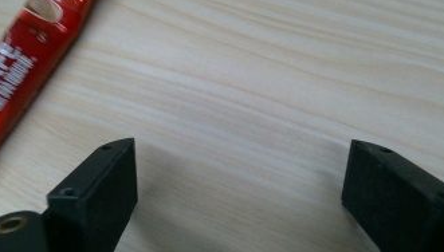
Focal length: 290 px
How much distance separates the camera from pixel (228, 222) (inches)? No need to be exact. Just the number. 4
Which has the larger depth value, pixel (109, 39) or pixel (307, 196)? pixel (109, 39)
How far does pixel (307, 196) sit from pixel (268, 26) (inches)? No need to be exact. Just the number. 3
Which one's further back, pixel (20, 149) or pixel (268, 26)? pixel (268, 26)
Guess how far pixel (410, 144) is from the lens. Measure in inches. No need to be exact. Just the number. 4
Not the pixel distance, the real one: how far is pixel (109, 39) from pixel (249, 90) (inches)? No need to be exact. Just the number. 3
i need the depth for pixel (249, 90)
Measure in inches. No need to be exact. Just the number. 5
